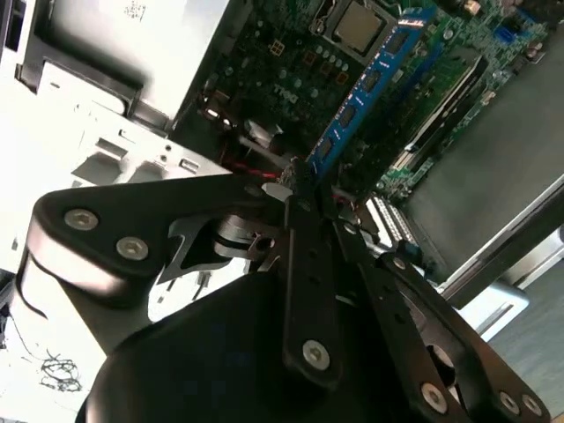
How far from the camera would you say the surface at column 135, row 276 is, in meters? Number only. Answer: 0.070
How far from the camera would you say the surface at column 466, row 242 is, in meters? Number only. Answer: 0.306
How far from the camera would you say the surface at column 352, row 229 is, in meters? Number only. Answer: 0.130
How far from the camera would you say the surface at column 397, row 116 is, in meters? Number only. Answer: 0.329
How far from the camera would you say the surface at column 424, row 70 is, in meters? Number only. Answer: 0.321
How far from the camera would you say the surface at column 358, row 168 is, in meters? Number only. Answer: 0.356
